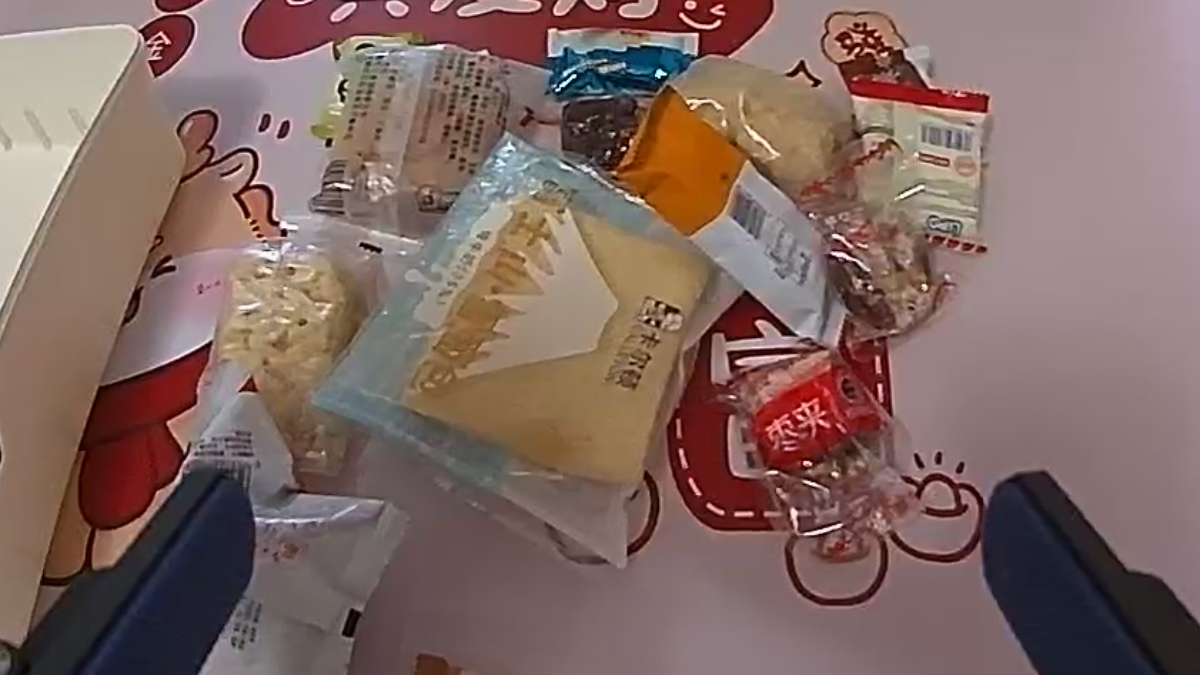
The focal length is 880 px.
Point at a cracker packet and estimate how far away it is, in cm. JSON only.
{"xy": [524, 358], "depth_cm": 32.1}
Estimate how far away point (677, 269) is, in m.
0.342
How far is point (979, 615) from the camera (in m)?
0.284
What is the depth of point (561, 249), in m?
0.344
